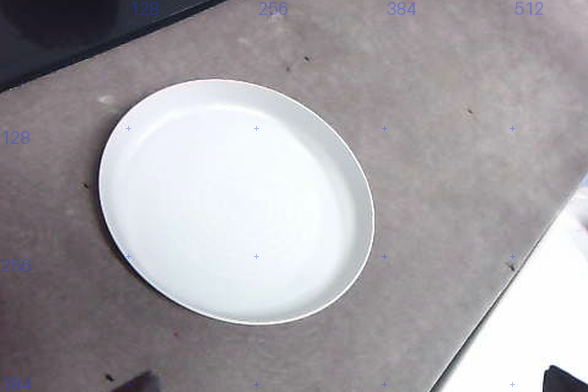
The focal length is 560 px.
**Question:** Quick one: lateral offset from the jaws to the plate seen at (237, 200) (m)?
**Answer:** left: 0.082

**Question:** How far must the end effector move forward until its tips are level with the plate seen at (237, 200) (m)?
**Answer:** 0.273

